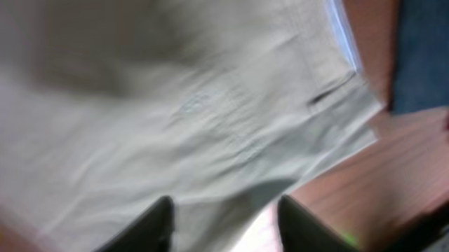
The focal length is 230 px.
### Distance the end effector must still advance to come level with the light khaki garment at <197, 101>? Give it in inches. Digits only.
4.3

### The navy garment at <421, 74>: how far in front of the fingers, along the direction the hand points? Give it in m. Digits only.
0.177

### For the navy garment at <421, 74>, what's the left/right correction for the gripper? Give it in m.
right: 0.215

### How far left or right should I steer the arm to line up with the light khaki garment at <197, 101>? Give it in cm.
left: 2.4

